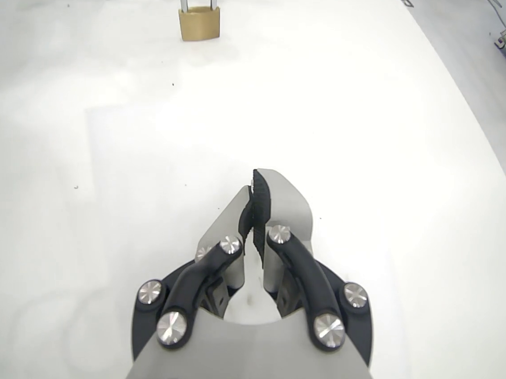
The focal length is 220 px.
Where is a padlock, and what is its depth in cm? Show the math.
Location: (199, 20)
Endpoints: (180, 8), (219, 8)
Apparent size = 219 - 180 = 39 px
Physical size ≈ 4.3 cm
Depth = focal length × physical size / apparent size = 220 × 4.3 / 39 = 24.3 cm
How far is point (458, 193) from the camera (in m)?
0.233
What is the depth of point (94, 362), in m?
0.135
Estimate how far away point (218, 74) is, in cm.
24.0
